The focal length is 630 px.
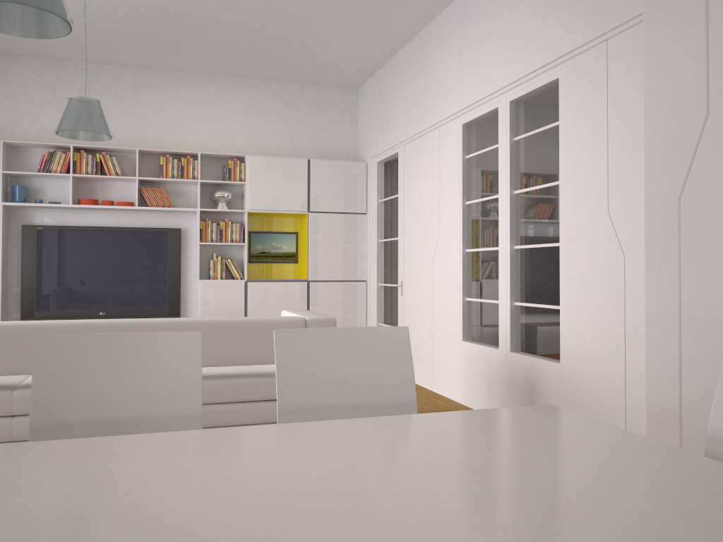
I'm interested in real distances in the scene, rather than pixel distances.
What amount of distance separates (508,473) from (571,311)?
2.85 metres

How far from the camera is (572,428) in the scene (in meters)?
1.58

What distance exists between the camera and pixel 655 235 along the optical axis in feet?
9.90

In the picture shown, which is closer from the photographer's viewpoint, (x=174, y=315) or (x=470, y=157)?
(x=470, y=157)

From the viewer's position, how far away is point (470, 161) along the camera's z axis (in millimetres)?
5274

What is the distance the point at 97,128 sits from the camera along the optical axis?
16.8ft

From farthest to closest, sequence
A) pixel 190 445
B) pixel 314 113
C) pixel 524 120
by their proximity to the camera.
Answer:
pixel 314 113 > pixel 524 120 > pixel 190 445

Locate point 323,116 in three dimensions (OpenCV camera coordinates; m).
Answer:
(-0.49, -1.80, 8.00)

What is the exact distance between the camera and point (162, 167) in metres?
7.09

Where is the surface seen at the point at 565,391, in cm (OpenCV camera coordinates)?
(128, 84, 394)

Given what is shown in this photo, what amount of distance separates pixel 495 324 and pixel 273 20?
11.5 feet

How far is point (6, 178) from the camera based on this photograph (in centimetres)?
674

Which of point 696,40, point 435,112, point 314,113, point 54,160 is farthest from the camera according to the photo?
point 314,113

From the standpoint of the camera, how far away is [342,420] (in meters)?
1.66

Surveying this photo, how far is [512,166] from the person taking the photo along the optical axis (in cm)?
461

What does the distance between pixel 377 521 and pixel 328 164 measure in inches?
268

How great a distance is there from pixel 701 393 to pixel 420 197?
147 inches

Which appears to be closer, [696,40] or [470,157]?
[696,40]

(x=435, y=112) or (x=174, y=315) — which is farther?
(x=174, y=315)

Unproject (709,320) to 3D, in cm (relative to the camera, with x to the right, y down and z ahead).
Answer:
(151, 27, 272)

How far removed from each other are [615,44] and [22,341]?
11.7 feet

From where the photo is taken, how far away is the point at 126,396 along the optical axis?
187 cm

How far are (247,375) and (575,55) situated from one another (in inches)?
109
